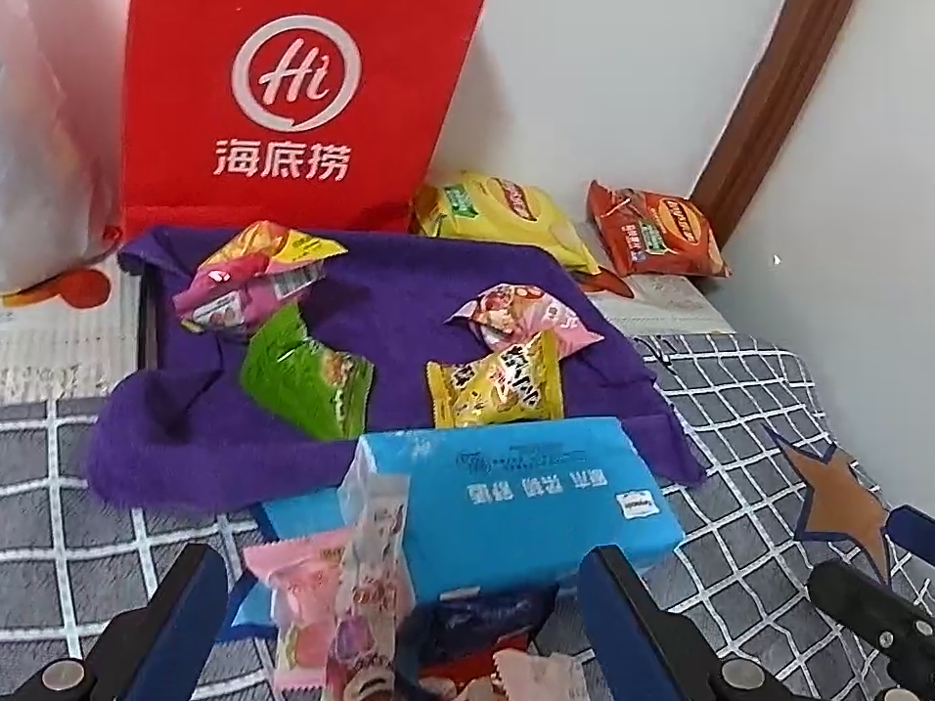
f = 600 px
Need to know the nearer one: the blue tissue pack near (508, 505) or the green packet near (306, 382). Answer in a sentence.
For the blue tissue pack near (508, 505) versus the green packet near (306, 382), closer to the camera is the blue tissue pack.
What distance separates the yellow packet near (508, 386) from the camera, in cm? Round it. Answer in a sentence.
From where the picture was taken, the yellow packet near (508, 386) is about 35 centimeters away.
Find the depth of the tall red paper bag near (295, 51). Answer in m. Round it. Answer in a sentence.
Looking through the camera, the tall red paper bag near (295, 51) is about 0.34 meters away.
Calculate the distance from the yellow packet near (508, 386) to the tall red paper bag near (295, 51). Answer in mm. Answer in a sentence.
The 3D distance between the yellow packet near (508, 386) and the tall red paper bag near (295, 51) comes to 253 millimeters.
